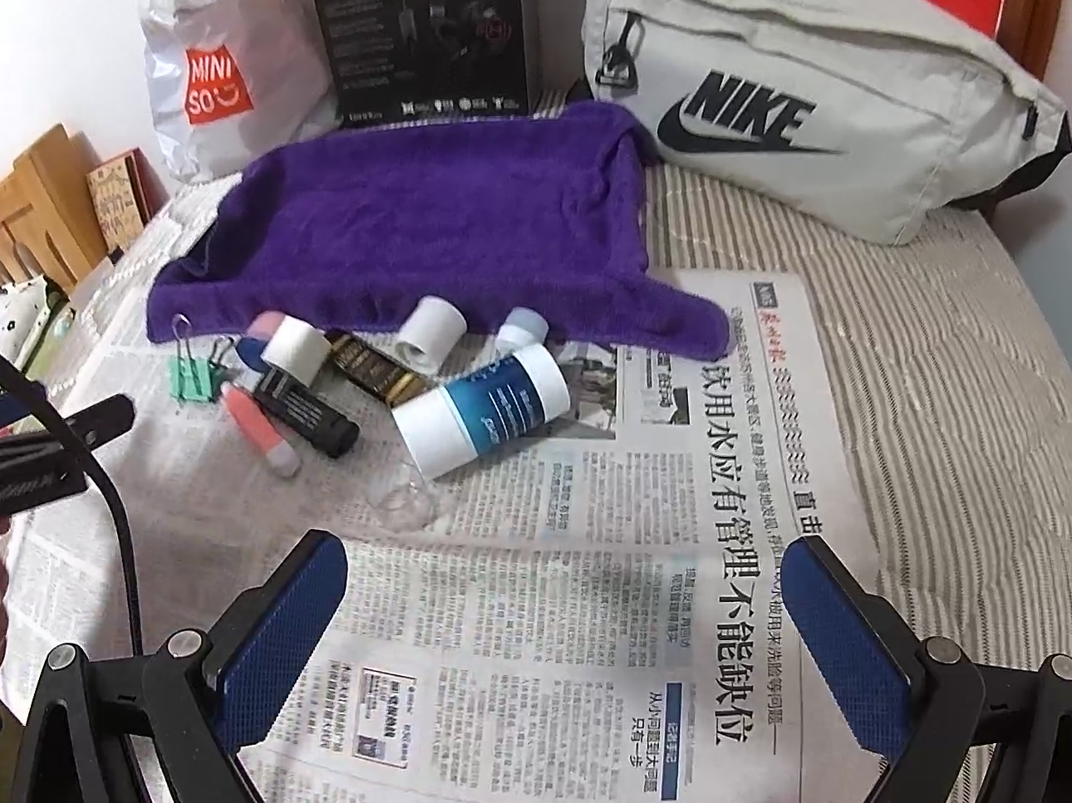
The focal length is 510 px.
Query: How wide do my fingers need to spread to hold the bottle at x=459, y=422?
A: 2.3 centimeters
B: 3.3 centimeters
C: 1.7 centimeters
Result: B
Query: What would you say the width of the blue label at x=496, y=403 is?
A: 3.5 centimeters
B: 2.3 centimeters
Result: A
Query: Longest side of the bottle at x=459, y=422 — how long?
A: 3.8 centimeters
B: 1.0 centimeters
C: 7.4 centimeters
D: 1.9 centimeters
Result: C
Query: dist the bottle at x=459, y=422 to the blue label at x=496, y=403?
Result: 1.8 centimeters
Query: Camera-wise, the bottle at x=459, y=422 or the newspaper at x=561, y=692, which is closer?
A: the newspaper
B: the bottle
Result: A
